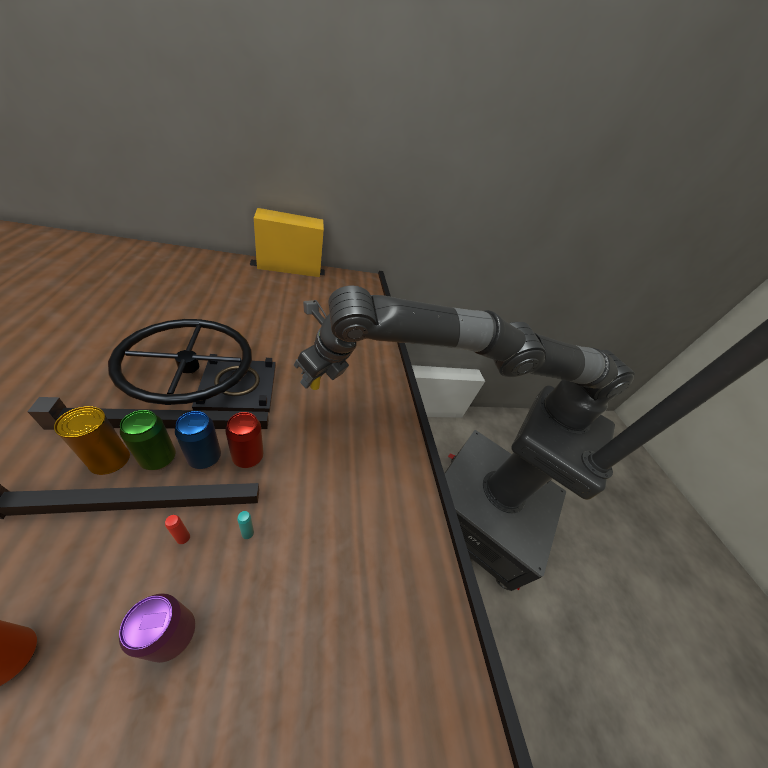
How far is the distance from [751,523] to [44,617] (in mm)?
2859

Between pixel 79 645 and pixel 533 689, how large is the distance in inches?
57.87

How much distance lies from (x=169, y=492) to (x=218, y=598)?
19.2 cm

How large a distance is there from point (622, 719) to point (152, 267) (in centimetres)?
234.1

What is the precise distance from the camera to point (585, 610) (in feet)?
4.608

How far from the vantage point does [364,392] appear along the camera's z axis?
33.11 inches

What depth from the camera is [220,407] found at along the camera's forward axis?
692 mm

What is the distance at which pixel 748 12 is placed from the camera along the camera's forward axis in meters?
0.922

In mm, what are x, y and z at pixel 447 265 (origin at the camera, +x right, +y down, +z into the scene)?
(281, -524, 1371)

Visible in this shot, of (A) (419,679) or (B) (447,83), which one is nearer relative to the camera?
(A) (419,679)

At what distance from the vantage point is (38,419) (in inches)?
22.41

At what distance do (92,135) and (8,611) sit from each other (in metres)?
1.195

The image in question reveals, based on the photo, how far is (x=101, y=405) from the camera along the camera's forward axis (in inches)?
25.57

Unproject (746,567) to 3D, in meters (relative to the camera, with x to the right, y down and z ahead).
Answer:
(2.028, 1.027, 1.735)

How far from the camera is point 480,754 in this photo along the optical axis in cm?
42.1

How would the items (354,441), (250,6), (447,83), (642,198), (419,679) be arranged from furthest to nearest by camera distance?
(642,198), (447,83), (250,6), (354,441), (419,679)

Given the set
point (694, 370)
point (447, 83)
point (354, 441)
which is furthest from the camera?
point (694, 370)

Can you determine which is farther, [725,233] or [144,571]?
[725,233]

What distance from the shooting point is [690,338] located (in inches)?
78.13

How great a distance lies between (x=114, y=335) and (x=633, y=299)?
2.242 m

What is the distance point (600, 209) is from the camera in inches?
50.73

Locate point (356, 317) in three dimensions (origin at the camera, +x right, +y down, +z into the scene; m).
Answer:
(-0.041, -0.100, 0.465)

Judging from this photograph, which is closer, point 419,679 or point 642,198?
point 419,679
